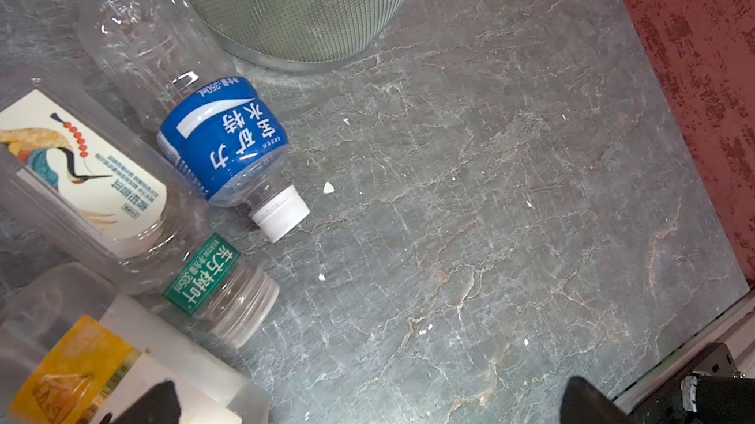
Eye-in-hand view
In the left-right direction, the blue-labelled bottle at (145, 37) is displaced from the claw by 12.2 cm left.
